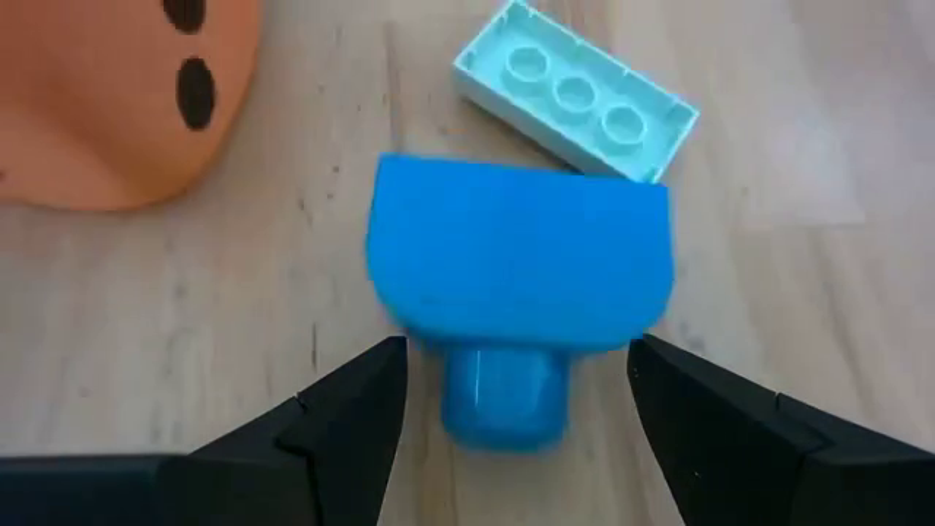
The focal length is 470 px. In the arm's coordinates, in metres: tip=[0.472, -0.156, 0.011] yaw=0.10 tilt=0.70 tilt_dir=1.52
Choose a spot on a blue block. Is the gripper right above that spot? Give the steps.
Blue block: pixel (608, 122)
Going straight down, the gripper lands at: (514, 350)
Gap right in the picture ≈ 0.026 m
Gap up in the picture ≈ 0.061 m
Picture right, in the arm's axes = (cos(yaw), sin(yaw)) = (cos(0.10), sin(0.10)) = (0.995, 0.100)
Picture up, in the arm's axes = (-sin(yaw), cos(yaw)) = (-0.100, 0.995)
Move = gap right × picture right + gap up × picture up = 0.026 × (0.995, 0.100) + 0.061 × (-0.100, 0.995) = (0.020, 0.063) m
Target = tip + move = (0.472, -0.156) + (0.020, 0.063) = (0.492, -0.093) m
Distance to move = √(0.020² + 0.063²) = 0.066 m
Lined up (within 0.02 m)? 0.066 ≥ 0.02, so no
